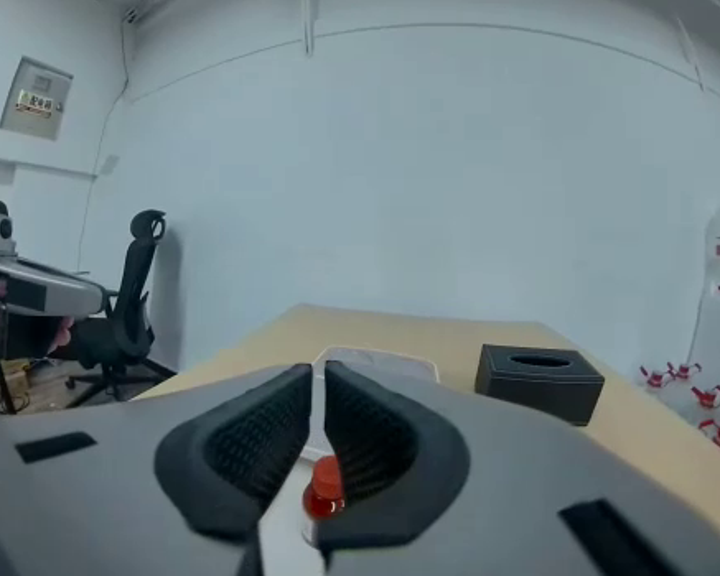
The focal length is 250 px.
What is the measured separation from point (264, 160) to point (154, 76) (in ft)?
4.551

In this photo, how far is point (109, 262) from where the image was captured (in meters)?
1.394

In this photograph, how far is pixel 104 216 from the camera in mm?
1333

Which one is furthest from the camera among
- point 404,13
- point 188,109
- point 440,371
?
point 188,109

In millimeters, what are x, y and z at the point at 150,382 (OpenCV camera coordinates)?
(-1354, 705, 1319)

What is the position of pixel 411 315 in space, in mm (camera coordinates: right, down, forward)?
(212, 115, 1052)

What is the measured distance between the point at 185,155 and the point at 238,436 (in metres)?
1.639

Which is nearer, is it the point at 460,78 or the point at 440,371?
the point at 440,371

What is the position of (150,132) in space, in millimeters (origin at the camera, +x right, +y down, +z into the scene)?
(-1423, -1019, 1120)

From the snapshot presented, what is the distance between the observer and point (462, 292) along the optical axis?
1.007 meters

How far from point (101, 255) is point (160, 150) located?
110.9 centimetres

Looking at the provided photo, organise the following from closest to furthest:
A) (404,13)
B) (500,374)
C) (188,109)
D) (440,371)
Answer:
(500,374) → (440,371) → (404,13) → (188,109)

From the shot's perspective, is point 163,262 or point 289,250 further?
point 163,262

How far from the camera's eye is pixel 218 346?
1.289 meters

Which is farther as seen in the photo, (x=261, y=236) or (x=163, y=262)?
(x=163, y=262)

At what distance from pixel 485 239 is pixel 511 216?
5.71 inches

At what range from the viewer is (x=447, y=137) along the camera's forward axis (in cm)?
89.2

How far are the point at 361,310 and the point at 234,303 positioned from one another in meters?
0.667

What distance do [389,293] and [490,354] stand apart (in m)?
0.618

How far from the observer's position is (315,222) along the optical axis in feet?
3.451

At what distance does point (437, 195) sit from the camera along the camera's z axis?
94.7 centimetres

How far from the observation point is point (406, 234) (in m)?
0.999

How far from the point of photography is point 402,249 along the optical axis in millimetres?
1013
